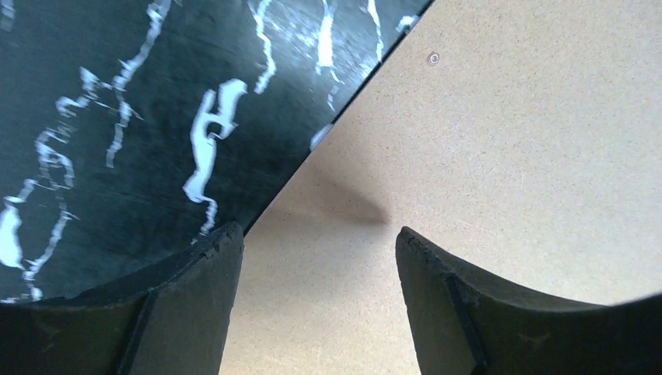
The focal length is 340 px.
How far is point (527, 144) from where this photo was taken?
157 mm

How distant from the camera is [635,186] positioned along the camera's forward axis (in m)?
0.170

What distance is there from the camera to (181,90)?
0.119m

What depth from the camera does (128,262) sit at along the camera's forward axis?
0.141 meters

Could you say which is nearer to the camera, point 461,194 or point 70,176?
point 70,176

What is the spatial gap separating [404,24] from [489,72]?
44 millimetres

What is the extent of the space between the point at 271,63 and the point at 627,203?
0.191 meters

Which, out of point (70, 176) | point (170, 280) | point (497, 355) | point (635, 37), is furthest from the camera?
point (635, 37)

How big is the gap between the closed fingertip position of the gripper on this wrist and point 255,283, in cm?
4.1

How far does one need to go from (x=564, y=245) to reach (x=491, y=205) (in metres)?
0.052

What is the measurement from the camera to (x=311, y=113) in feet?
0.442

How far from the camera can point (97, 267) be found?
0.139 m

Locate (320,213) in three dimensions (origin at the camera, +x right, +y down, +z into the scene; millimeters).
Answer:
(-2, 10, 151)

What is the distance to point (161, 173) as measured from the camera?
0.130 m

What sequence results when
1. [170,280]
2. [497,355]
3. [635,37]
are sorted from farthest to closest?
[635,37] > [170,280] > [497,355]

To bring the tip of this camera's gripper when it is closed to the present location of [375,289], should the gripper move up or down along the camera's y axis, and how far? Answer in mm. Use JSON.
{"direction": "down", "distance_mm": 32}

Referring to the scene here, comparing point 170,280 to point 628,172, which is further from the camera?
point 628,172

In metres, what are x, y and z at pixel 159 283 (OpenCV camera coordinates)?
(-0.040, 0.023, 0.081)

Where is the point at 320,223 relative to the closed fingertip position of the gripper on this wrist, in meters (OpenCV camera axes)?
(0.000, -0.003, 0.003)

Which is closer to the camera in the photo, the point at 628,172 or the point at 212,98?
the point at 212,98

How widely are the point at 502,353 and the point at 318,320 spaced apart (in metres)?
0.123

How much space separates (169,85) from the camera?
0.117 metres

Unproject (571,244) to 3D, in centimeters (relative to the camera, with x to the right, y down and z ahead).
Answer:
(13.1, 2.9, 17.7)

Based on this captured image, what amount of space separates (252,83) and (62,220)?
89mm

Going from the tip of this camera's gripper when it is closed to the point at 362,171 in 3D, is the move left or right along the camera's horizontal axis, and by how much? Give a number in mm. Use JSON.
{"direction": "right", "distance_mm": 19}

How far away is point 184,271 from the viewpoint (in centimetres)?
9.0
